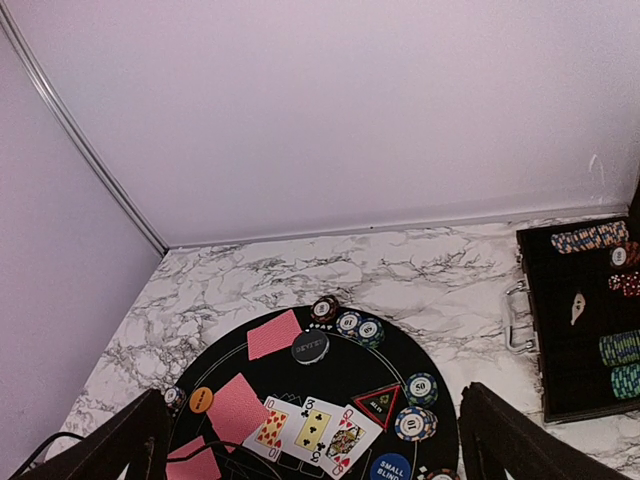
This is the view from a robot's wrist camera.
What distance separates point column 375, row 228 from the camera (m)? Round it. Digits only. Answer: 0.67
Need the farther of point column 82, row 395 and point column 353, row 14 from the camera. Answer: point column 82, row 395
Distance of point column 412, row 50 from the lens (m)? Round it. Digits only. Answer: 0.43
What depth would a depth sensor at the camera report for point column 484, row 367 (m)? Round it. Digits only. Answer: 0.38
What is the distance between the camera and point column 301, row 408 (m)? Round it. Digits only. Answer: 0.44
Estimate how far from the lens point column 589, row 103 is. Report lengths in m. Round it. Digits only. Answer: 0.37
